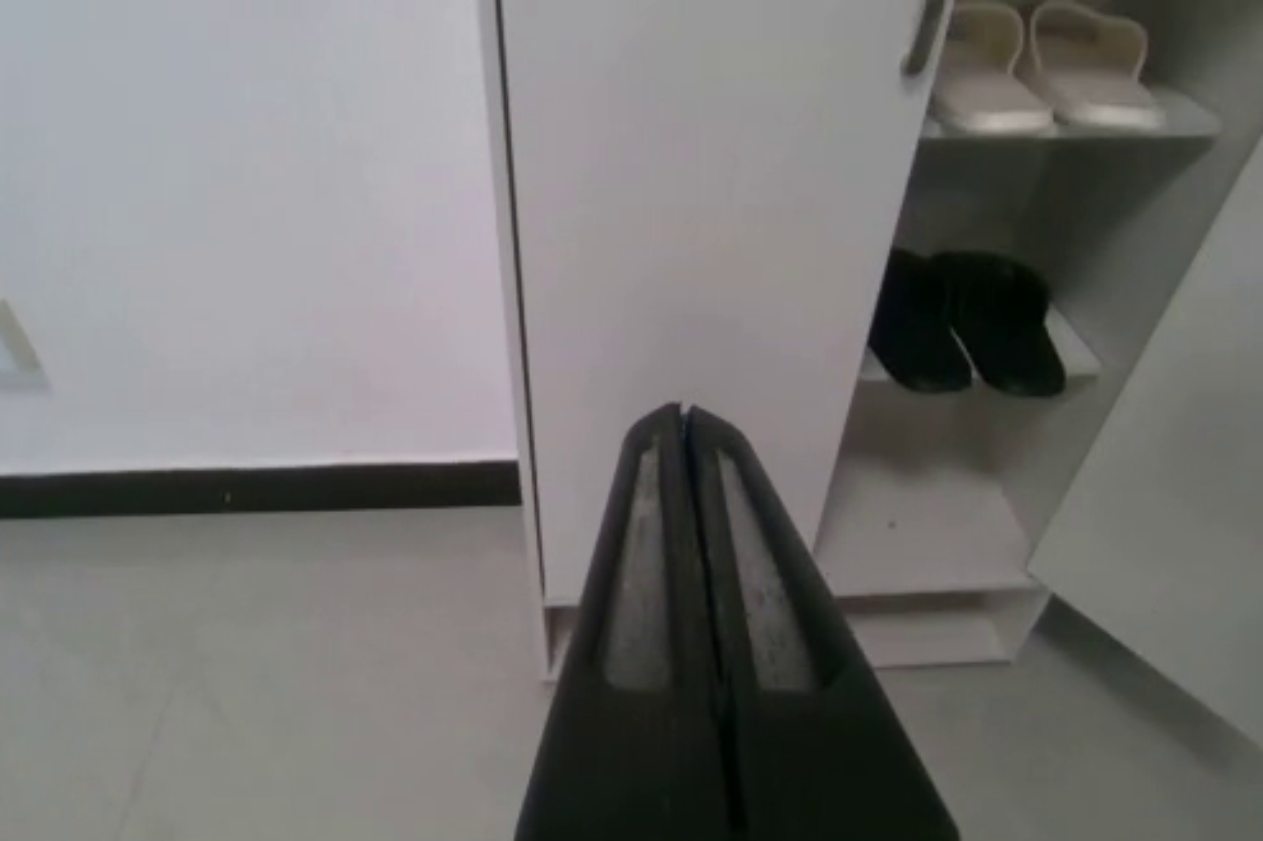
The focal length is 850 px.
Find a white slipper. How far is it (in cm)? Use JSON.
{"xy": [1087, 47], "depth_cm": 56.1}
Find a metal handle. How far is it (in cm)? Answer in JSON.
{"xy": [916, 60], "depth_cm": 42.9}
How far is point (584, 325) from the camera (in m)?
0.52
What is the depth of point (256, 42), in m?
0.64
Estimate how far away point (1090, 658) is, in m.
0.85
